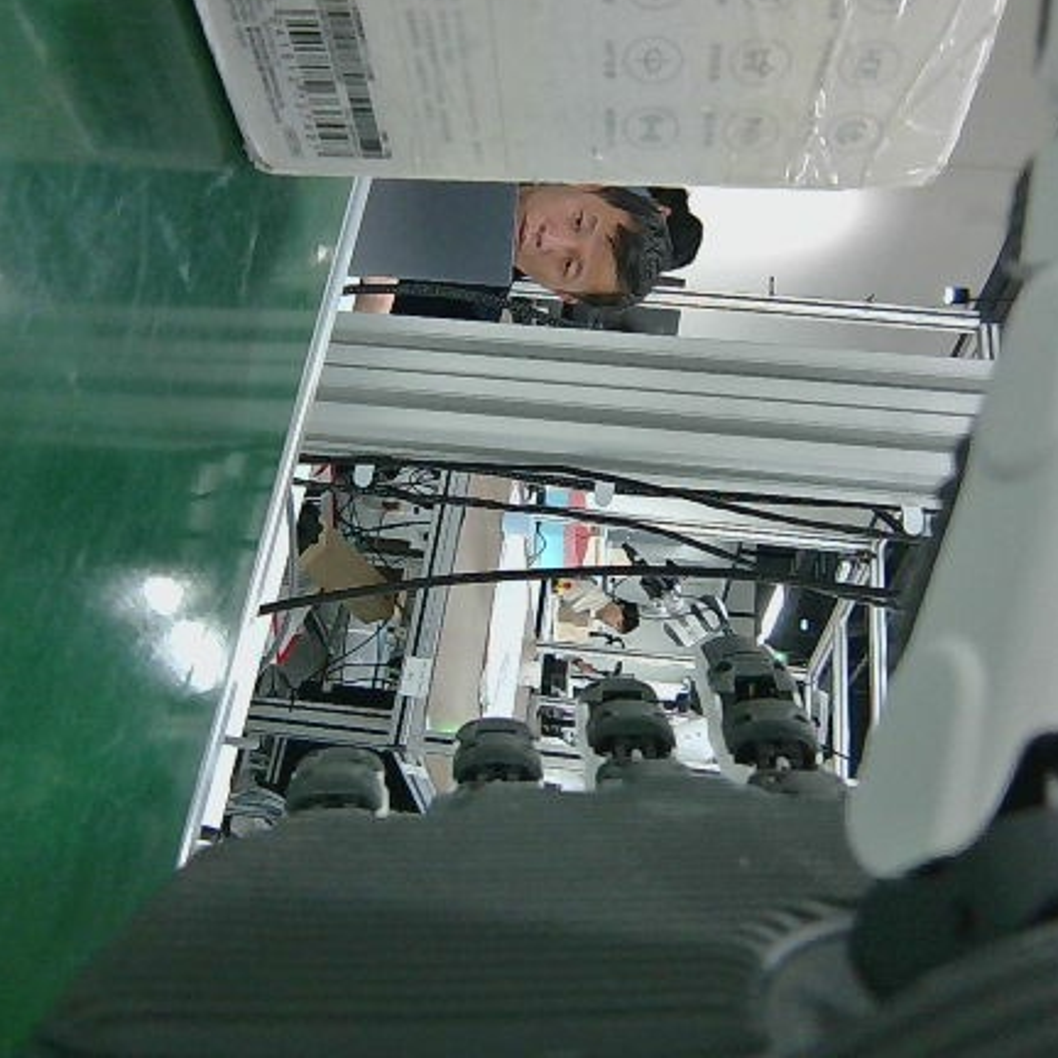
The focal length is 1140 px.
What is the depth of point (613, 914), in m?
0.084
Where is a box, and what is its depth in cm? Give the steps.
Position in the image: (451, 30)
Opposite edges: (209, 35), (993, 35)
Apparent size = 993 - 209 = 784 px
Actual size ~ 15.1 cm
Distance from the camera = focal length * actual size / apparent size = 1140 * 15.1 / 784 = 22.0 cm
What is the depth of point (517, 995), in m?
0.076
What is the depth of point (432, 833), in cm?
9.8
